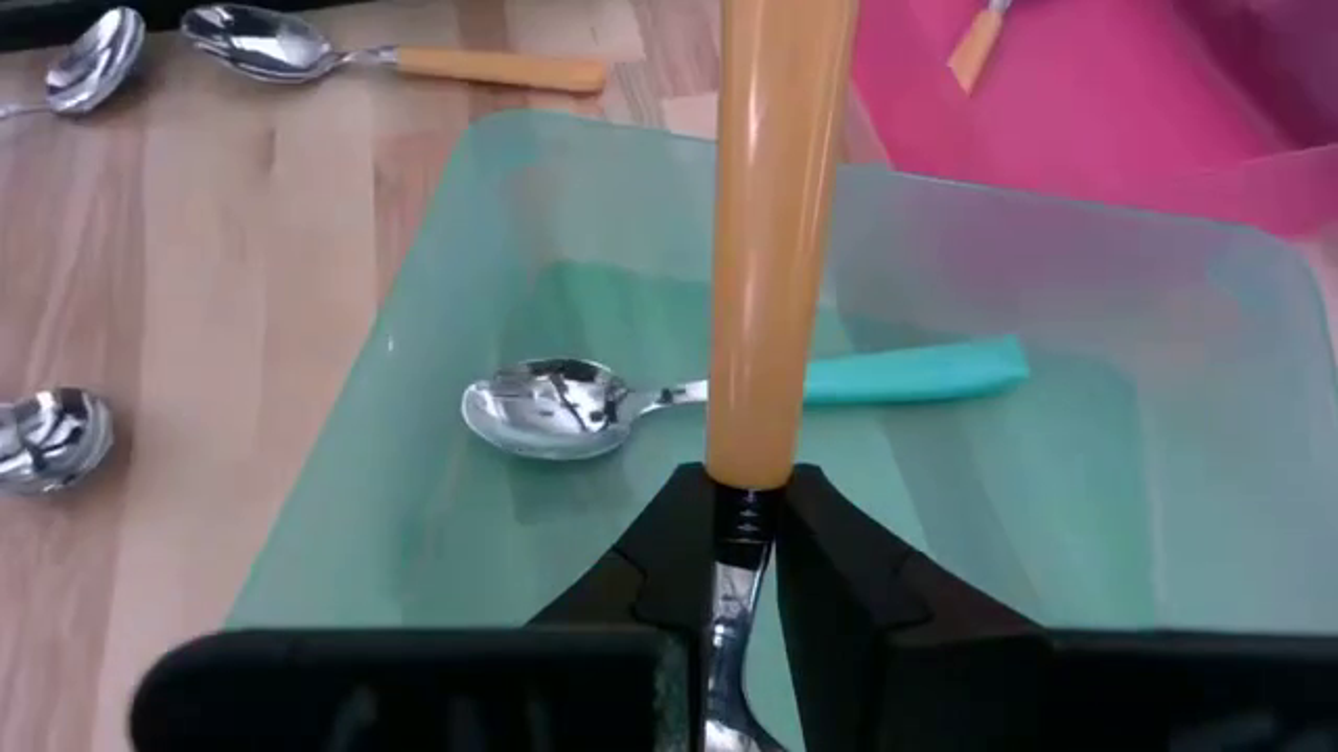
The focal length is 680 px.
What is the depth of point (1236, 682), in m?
0.034
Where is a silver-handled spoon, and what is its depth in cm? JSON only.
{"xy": [86, 76], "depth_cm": 30.4}
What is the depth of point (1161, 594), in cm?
21.4
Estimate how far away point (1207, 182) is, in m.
0.278
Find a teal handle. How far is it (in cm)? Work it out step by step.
Location: (969, 368)
Endpoints: (913, 350), (919, 401)
Span in the image = √((919 − 913)² + (401 − 350)²) = 51 px
Actual span ≈ 1.8 cm
Distance from the camera = focal length × actual span ÷ span in the image = 680 × 1.8 ÷ 51 = 24.0 cm
